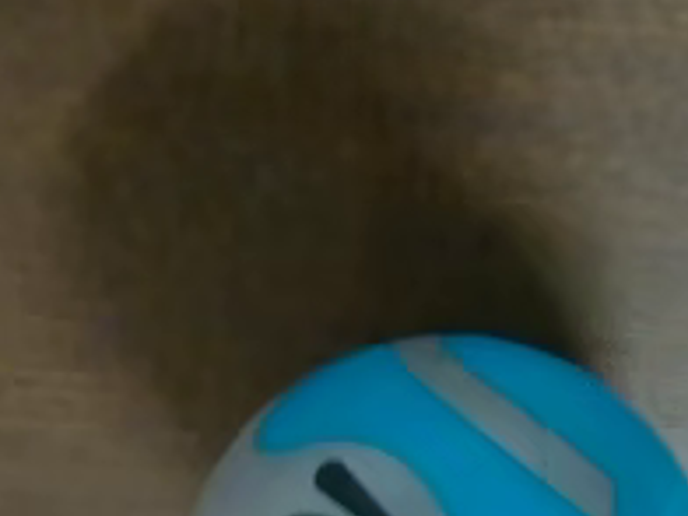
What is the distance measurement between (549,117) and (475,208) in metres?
0.015

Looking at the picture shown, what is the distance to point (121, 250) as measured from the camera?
0.507ft

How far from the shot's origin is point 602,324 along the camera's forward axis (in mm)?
146

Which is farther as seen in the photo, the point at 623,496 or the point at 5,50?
the point at 5,50

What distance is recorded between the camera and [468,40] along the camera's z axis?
0.460 ft

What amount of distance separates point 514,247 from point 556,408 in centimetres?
3.8

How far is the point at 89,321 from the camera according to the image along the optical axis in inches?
6.22

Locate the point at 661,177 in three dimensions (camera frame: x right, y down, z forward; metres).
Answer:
(0.040, -0.010, 0.140)

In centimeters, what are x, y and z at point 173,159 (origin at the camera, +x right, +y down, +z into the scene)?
(-2.1, -1.2, 15.0)

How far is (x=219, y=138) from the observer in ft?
0.487

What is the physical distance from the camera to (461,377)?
0.373ft

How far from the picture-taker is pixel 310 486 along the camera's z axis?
0.352 feet

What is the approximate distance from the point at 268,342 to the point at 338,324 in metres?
0.010

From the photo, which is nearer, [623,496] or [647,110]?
[623,496]

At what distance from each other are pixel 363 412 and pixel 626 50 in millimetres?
58

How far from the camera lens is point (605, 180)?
5.57 inches

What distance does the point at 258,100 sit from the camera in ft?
0.480

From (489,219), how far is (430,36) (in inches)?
0.93

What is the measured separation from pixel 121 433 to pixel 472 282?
5.4cm

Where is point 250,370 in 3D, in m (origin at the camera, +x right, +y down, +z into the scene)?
(-0.012, 0.016, 0.156)
